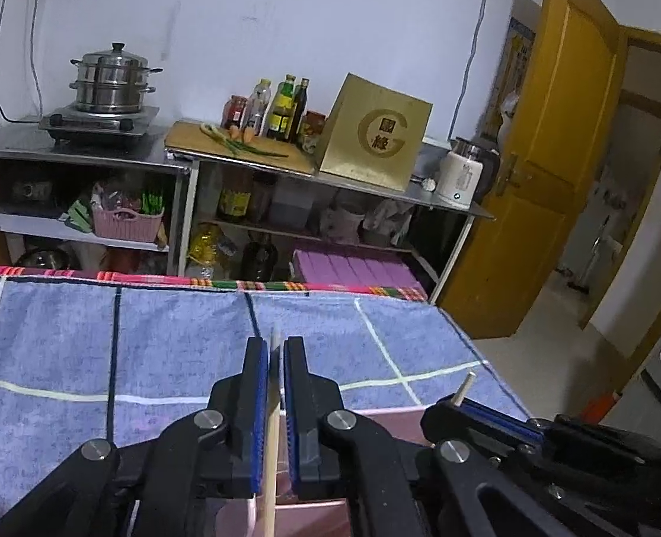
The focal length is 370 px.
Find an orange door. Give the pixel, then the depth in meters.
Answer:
[562, 171], 1.468 meters

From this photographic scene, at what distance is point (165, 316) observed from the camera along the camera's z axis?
38.2cm

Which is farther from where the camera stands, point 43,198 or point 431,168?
point 431,168

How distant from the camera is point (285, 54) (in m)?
1.23

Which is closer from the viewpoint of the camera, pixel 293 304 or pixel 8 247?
pixel 293 304

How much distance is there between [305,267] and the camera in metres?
1.37

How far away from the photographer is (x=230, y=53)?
116.4cm

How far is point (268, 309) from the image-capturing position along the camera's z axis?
0.45 m

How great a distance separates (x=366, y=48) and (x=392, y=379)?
1345mm

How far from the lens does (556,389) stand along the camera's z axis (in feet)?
5.72

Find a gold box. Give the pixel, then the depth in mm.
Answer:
(373,136), 1042 mm

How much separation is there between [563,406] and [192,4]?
258.5cm

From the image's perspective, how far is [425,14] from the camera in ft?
4.13

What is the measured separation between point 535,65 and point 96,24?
170.9 centimetres

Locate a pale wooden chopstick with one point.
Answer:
(269, 467)

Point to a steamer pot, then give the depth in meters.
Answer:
(115, 82), 0.837 meters

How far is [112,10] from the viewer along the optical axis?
3.002 feet

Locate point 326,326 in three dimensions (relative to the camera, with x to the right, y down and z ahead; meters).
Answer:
(-0.005, 0.075, 0.468)

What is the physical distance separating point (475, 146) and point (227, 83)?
95.1cm

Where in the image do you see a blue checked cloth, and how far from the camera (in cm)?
(47, 361), 26.8 cm

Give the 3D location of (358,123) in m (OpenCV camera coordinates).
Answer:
(0.091, -0.424, 1.017)

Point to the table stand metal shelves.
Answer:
[76, 195]

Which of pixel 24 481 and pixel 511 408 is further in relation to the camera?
pixel 511 408
